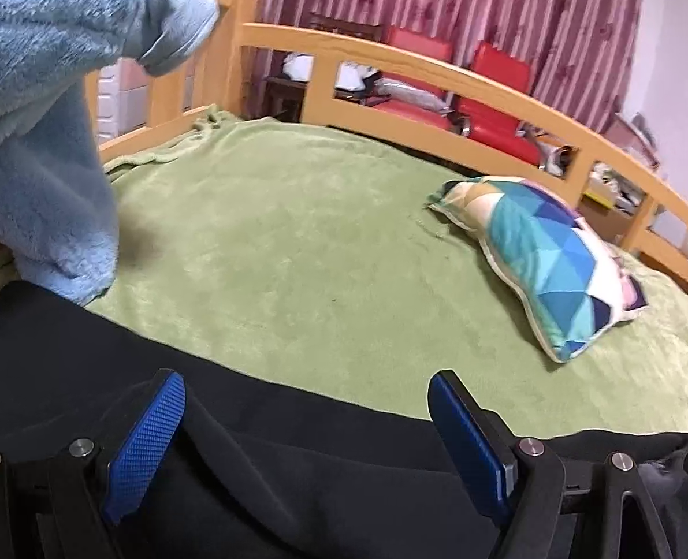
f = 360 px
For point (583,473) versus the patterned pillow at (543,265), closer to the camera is point (583,473).
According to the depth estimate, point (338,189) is 57 centimetres from the camera.
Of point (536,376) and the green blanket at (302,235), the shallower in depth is point (536,376).
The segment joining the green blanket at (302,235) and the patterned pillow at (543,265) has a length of 31 centimetres.
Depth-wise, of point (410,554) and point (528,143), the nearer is point (410,554).
